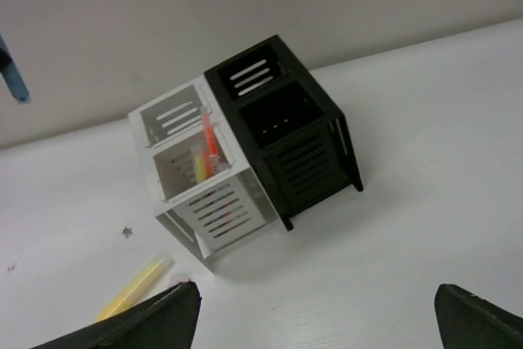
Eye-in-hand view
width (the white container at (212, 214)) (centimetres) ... 10.6
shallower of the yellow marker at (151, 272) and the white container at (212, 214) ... white container
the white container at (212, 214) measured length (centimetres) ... 20.8
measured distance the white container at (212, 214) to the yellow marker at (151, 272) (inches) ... 5.6
